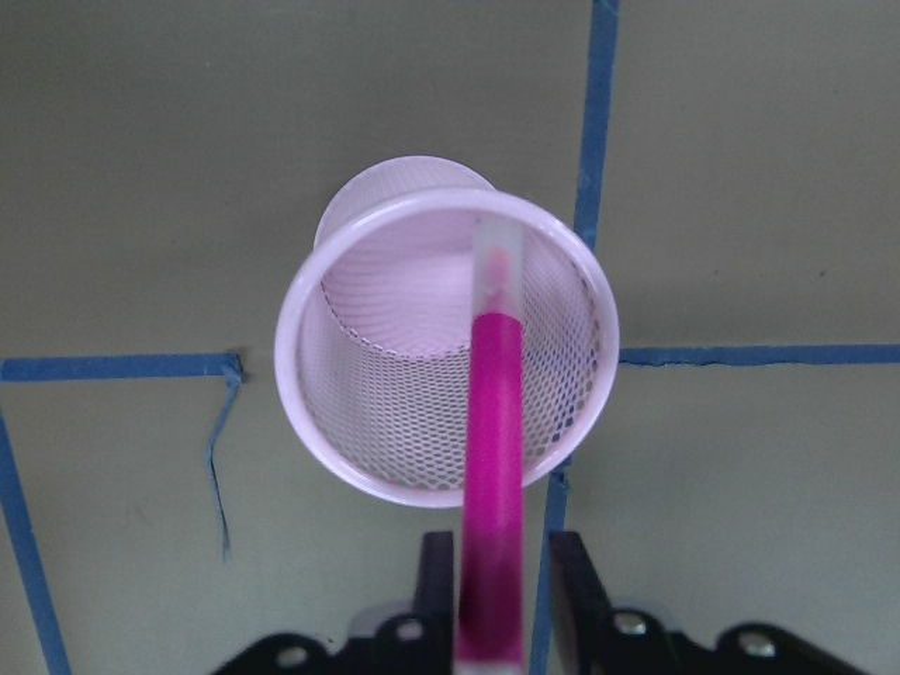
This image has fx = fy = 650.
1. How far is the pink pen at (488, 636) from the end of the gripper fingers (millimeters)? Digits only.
19
